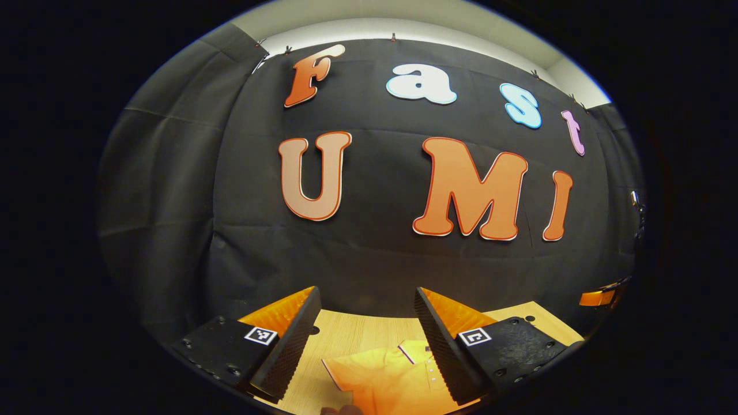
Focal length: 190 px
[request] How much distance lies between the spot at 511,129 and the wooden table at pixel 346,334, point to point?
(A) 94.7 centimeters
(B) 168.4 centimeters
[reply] (A)
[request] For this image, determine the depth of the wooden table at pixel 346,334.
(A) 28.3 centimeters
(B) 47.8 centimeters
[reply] (B)
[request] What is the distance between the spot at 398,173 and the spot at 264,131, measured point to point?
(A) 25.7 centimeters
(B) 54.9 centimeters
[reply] (B)
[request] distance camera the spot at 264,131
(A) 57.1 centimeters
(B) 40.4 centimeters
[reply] (A)
